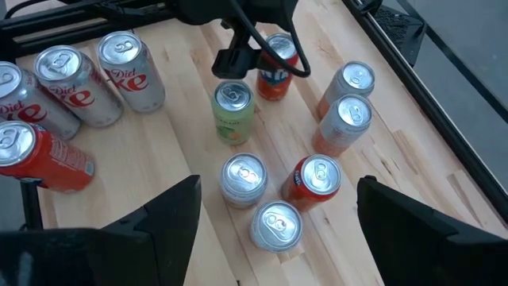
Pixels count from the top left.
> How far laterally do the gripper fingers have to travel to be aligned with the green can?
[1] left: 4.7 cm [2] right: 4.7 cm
[1]
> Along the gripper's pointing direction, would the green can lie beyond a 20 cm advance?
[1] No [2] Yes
[2]
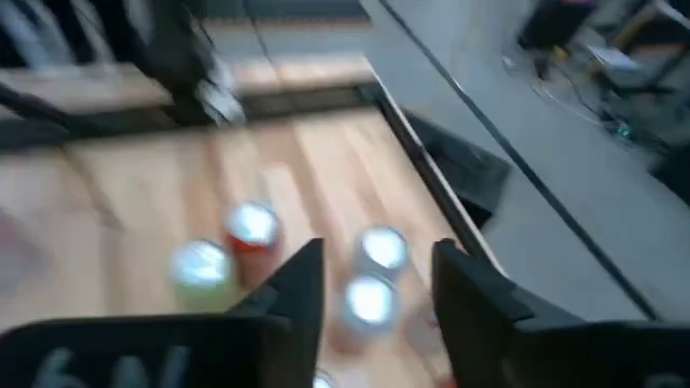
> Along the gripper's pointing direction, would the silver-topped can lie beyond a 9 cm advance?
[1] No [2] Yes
[2]
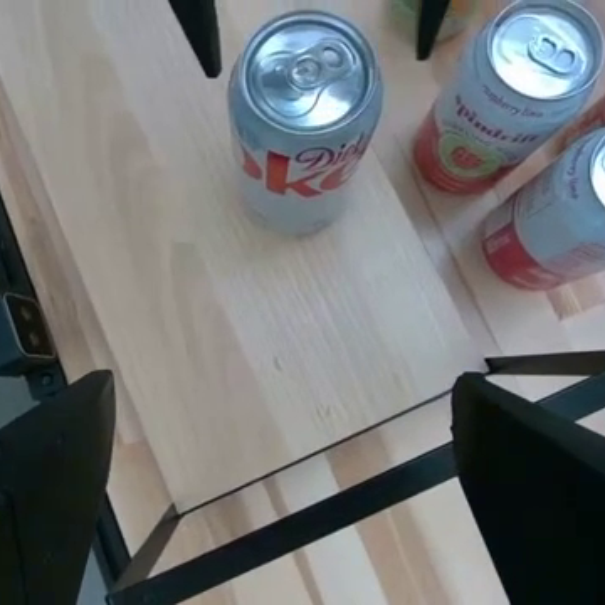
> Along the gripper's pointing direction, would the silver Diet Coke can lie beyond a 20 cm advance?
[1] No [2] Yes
[1]
